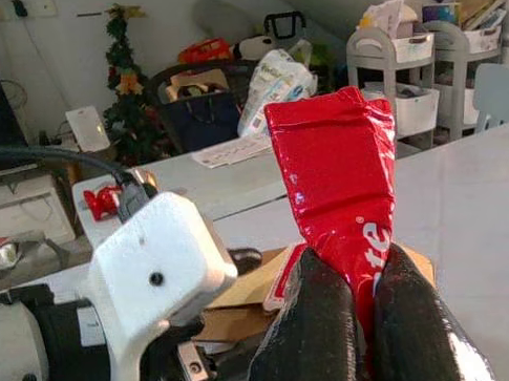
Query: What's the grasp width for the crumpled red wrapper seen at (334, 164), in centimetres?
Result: 2.1 centimetres
